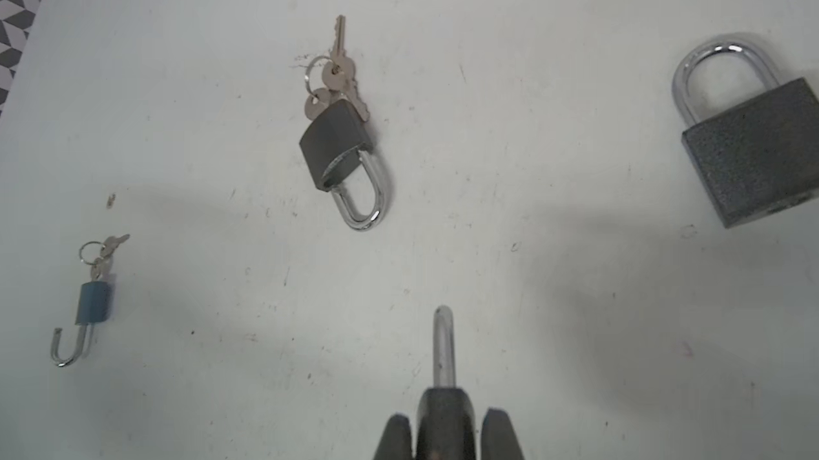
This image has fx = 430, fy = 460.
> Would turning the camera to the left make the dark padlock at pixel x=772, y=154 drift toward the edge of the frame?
yes
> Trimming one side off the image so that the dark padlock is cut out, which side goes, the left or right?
right
